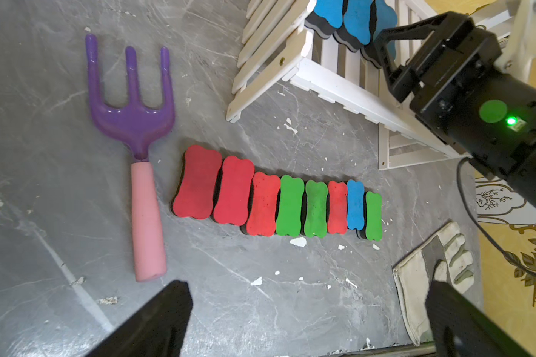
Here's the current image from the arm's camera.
Input: How far apart are the jaw tips and the purple garden fork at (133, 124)? Reply in plain English.
Output: 9.6 inches in a straight line.
